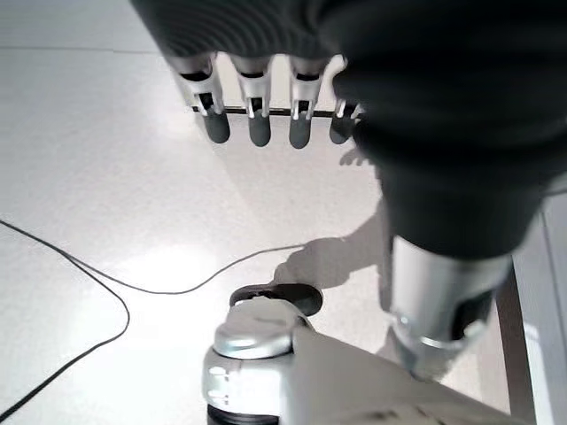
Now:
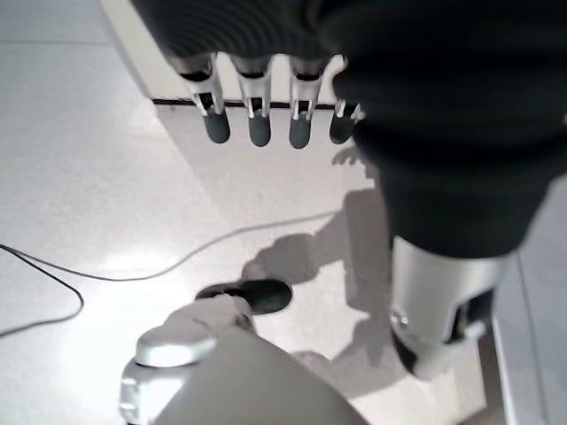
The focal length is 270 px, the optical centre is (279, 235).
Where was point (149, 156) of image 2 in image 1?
[189, 161]
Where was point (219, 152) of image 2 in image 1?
[253, 159]
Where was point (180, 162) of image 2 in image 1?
[218, 167]
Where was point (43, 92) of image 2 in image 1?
[91, 97]
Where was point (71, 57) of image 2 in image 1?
[117, 64]
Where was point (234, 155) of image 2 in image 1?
[267, 162]
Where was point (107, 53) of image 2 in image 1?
[151, 61]
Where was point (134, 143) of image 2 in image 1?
[175, 149]
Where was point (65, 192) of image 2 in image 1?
[112, 194]
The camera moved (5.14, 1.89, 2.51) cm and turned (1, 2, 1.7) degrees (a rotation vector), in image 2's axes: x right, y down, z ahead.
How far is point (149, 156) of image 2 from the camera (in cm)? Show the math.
In image 1: (189, 161)
Lens distortion: small
With the camera's turn undone = (189, 161) rotated by (-1, -2, -1.7) degrees = (177, 168)
Disparity in x = 177 - 149 = 28 px
Pixels from centre = 177 - 279 = -102 px
Depth = (focal length · move right - pixels from centre · move ahead) / disparity = (270 · 5.14 - (-102) · 2.51) / 28 = (1387.8 - (-256.02)) / 28 = 1643.82 / 28 = 58.7 cm
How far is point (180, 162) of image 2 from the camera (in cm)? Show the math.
In image 1: (218, 167)
Lens distortion: small
With the camera's turn undone = (218, 167) rotated by (-1, -2, -1.7) degrees = (206, 173)
Disparity in x = 206 - 180 = 26 px
Pixels from centre = 206 - 279 = -73 px
Depth = (focal length · move right - pixels from centre · move ahead) / disparity = (270 · 5.14 - (-73) · 2.51) / 26 = (1387.8 - (-183.23)) / 26 = 1571.03 / 26 = 60.4 cm
